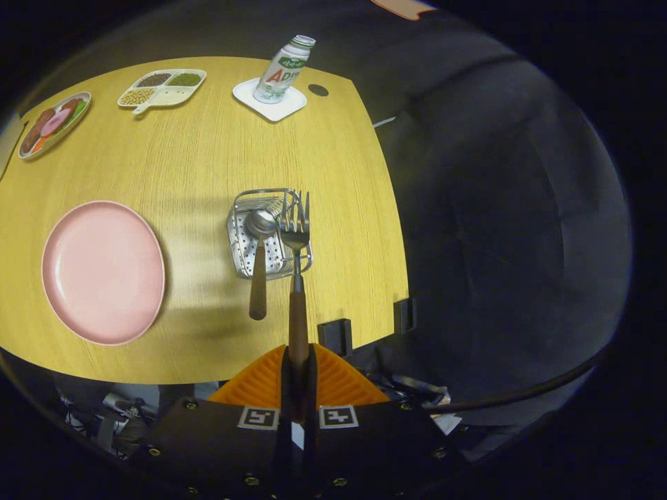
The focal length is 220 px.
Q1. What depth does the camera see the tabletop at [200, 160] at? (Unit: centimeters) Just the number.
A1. 27.5

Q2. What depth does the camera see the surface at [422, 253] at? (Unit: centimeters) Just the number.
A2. 71.3

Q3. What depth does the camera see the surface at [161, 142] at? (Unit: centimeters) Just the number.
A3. 23.5

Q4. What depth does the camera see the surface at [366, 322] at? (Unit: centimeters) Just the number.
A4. 40.5

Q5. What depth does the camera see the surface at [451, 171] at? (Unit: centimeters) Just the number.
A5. 53.2

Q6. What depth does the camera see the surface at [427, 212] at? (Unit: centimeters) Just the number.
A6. 64.8

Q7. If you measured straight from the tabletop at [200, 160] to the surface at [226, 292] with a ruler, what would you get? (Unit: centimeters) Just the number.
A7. 23.7

